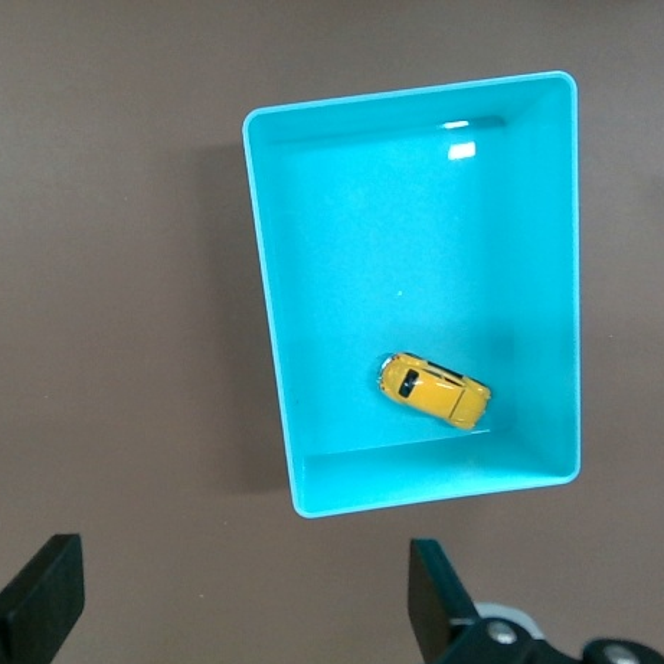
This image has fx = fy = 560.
The sideways and vertical offset from the gripper's axis to the turquoise bin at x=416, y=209 is one hundred thirty-three millimetres to the right and one hundred forty-five millimetres up.
From the end effector fingertips to the yellow car it is three hundred seventy millimetres.
